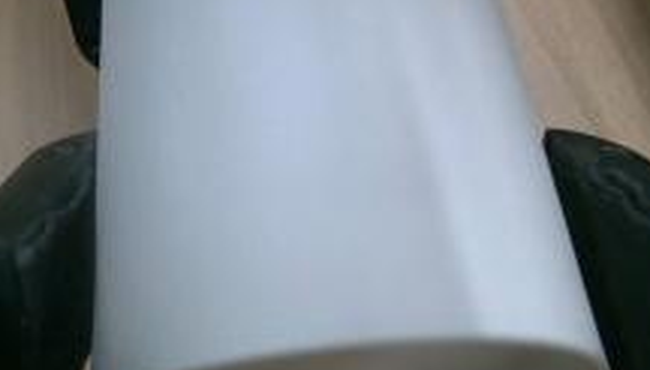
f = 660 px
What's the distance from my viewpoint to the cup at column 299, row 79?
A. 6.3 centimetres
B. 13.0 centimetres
A. 6.3 centimetres
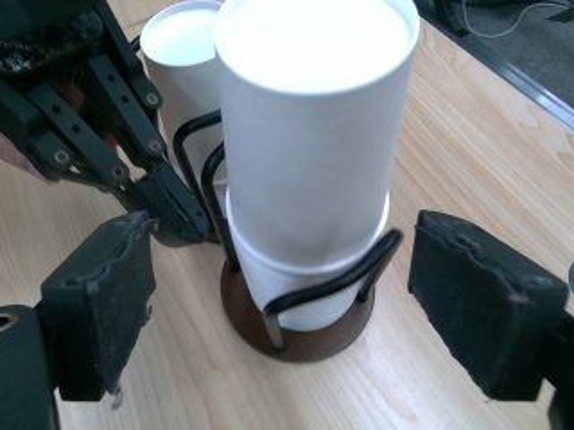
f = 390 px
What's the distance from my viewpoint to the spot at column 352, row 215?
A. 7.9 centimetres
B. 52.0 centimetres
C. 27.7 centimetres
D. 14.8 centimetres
D. 14.8 centimetres
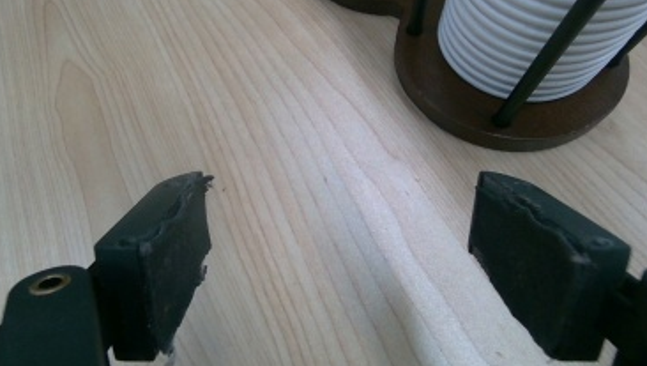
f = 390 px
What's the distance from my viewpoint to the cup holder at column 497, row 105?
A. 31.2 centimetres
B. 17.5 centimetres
B. 17.5 centimetres
